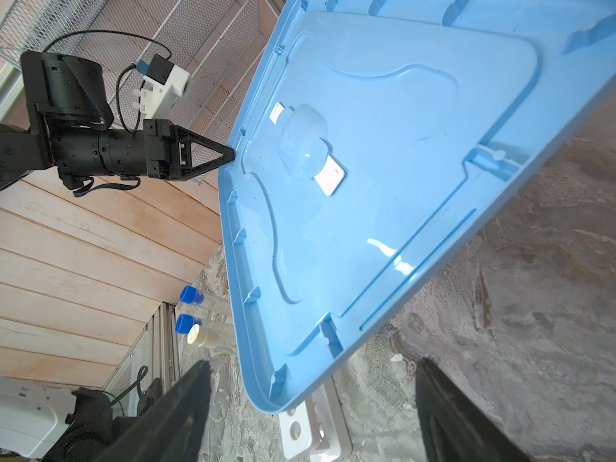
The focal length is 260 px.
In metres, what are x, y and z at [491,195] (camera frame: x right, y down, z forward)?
(0.062, -0.011, 0.086)

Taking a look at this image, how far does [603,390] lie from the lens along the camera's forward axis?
0.549 feet

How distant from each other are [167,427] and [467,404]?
7.9cm

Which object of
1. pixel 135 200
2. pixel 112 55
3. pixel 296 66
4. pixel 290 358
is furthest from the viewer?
pixel 135 200

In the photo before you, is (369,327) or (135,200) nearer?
(369,327)

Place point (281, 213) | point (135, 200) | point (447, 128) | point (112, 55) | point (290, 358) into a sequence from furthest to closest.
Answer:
point (135, 200)
point (112, 55)
point (281, 213)
point (290, 358)
point (447, 128)

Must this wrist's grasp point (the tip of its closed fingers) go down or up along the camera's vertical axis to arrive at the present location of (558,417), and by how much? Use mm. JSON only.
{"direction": "down", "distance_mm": 70}

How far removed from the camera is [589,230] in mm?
205

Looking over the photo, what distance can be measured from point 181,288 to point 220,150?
503mm

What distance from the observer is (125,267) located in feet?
2.112

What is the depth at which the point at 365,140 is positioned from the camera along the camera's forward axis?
15.4 cm

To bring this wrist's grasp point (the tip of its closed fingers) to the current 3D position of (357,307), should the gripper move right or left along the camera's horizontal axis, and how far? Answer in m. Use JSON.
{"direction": "right", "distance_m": 0.024}

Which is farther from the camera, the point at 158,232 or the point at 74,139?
the point at 158,232

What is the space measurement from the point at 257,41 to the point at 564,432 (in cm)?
70.3

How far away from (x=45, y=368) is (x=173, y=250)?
402 millimetres

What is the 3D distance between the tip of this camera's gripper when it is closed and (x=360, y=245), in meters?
0.064

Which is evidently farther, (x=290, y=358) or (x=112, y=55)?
(x=112, y=55)

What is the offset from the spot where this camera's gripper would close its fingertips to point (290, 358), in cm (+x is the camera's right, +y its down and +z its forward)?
(-1.0, 2.1, 5.7)

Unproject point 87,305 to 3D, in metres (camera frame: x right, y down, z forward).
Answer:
(-0.536, 0.169, 0.636)

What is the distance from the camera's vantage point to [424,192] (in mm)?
112

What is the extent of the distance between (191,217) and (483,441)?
0.703m

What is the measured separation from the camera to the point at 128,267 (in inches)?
25.44

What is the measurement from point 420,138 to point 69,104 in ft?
1.258

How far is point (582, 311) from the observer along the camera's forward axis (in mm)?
188

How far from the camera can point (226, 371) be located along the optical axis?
420 millimetres

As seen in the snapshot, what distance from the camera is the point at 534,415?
0.182m

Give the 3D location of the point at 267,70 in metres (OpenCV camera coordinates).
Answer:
(-0.050, -0.186, 0.316)
